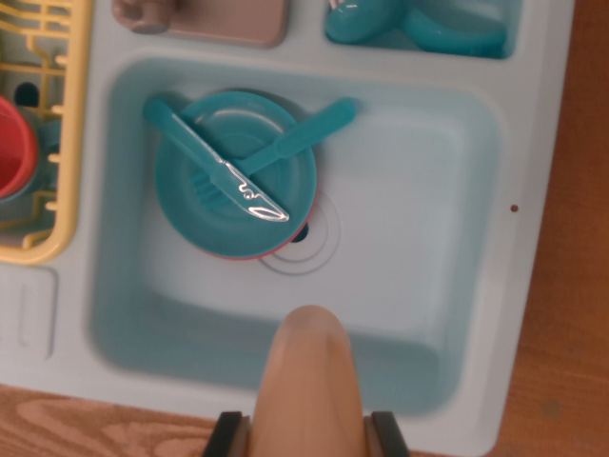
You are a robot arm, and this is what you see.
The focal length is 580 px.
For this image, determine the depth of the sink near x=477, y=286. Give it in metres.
0.299 m
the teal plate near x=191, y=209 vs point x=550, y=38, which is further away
the teal plate near x=191, y=209
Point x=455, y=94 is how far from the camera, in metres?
0.291 m
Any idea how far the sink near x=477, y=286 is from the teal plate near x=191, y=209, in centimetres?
17.2 cm
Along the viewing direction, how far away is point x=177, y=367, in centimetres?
33.7 cm
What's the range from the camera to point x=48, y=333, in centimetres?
31.6 cm
